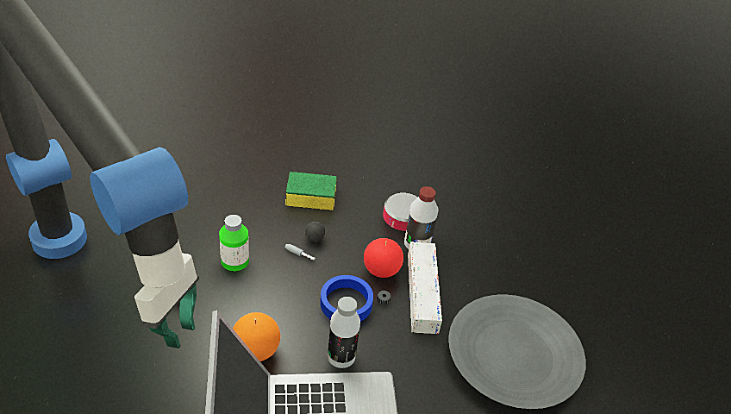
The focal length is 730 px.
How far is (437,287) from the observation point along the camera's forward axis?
1328 millimetres

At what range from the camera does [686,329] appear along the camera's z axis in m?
1.361

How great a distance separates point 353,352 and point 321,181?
0.422 meters

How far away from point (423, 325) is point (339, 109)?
671mm

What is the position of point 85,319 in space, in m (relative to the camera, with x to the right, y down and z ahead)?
(-0.480, 0.193, 1.257)

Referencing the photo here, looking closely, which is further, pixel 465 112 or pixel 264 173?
pixel 465 112

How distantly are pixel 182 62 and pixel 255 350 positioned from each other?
3.088 ft

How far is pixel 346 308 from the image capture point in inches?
45.13

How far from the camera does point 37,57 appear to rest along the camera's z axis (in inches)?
35.71

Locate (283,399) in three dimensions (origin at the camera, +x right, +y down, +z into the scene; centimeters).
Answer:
(-13.1, 30.6, 116.3)

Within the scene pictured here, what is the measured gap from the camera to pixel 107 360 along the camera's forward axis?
3.945ft

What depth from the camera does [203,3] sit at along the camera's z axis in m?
2.072

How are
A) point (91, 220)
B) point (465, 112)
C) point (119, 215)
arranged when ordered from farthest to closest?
point (465, 112) → point (91, 220) → point (119, 215)

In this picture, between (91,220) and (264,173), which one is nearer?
(91,220)

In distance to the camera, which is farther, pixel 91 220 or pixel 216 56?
pixel 216 56

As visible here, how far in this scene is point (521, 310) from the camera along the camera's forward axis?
4.397 ft

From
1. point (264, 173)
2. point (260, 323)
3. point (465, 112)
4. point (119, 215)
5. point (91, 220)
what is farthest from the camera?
point (465, 112)

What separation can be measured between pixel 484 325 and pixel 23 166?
0.835 meters

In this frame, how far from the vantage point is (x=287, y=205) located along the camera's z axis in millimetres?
1502

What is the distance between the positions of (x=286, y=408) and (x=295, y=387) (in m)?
0.039

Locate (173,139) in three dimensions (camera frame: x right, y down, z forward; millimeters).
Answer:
(-426, -150, 1627)

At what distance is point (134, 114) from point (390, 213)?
25.88 inches

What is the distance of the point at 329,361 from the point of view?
1.237 meters
